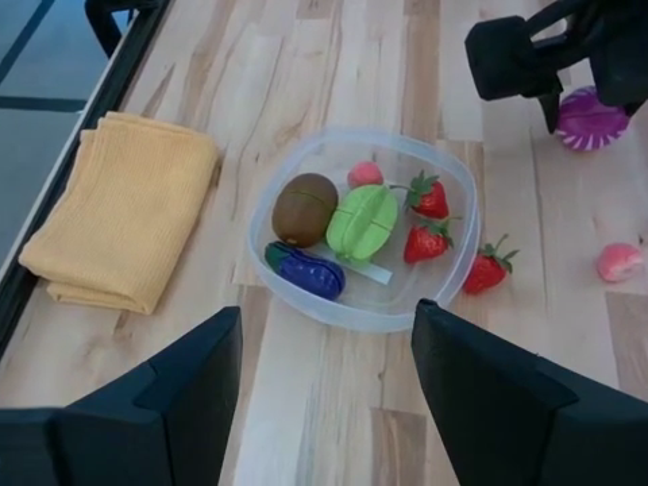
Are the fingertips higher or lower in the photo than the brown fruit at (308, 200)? Lower
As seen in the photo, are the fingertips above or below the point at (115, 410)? Above
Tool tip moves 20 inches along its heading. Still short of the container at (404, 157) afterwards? Nope
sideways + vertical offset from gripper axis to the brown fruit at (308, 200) Right: 0.3 inches, then down: 1.2 inches
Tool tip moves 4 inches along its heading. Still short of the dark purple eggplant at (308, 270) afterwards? Yep
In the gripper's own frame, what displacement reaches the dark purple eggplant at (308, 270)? Right: 0.3 inches, then down: 3.1 inches, then forward: 8.6 inches
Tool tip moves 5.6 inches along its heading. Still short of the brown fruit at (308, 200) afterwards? Yep
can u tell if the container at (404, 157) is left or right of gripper Right
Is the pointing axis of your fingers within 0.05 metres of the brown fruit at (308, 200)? Yep
